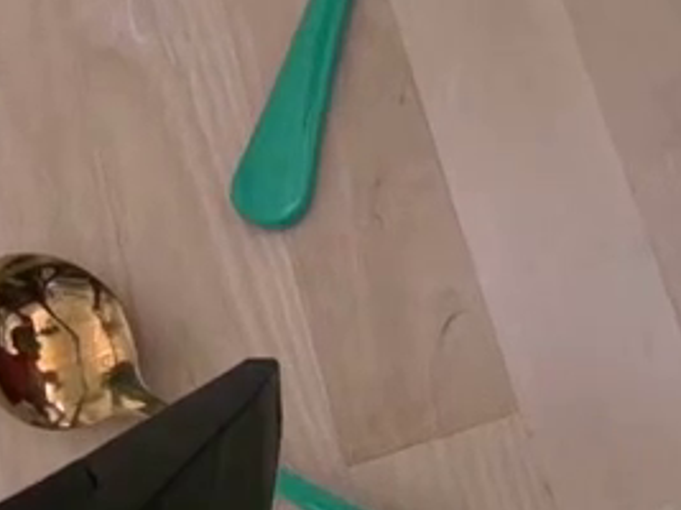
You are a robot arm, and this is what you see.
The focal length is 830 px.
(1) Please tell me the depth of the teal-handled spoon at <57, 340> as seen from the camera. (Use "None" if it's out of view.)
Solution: 0.226 m
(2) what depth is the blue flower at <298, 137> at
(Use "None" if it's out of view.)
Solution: None
